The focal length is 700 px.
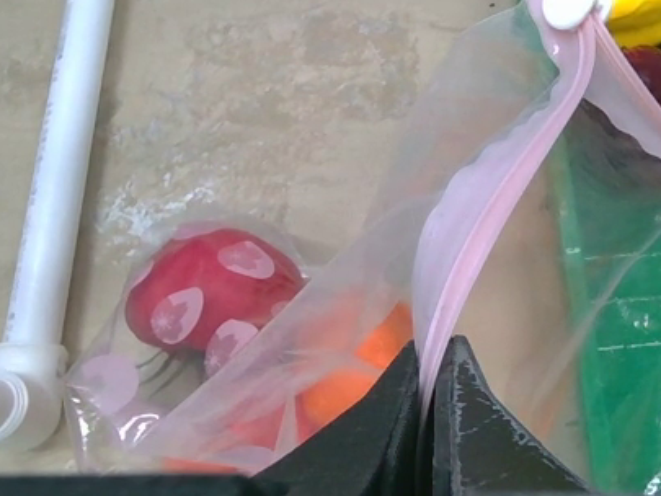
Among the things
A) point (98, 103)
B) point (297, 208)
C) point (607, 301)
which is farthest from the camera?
point (98, 103)

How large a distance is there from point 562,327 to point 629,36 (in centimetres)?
18.1

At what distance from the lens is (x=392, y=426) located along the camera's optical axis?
0.094 meters

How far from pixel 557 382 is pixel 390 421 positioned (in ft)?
1.000

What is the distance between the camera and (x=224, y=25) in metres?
0.464

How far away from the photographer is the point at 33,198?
0.404 meters

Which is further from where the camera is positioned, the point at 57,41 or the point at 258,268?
the point at 57,41

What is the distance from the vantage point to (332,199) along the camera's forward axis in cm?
42.0

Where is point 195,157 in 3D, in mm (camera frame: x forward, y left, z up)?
(435, 77, 53)

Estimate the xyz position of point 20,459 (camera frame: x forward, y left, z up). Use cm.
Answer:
(38.6, 15.0, -10.5)

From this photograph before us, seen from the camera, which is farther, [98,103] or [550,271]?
[98,103]

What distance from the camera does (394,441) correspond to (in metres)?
0.090

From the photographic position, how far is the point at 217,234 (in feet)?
1.116

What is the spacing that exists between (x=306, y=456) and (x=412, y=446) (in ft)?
0.042

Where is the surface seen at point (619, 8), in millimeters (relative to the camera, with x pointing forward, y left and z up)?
(380, -166, 139)

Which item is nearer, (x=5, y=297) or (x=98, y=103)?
(x=5, y=297)

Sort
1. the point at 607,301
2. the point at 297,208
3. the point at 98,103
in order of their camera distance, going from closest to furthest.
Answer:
the point at 607,301 → the point at 297,208 → the point at 98,103

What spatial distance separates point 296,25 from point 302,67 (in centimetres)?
3.2

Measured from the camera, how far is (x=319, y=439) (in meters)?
0.091

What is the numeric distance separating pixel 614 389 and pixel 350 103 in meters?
0.231

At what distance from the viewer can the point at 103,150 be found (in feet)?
1.445

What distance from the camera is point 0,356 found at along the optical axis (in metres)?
0.372

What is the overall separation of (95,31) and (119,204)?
10.4 cm
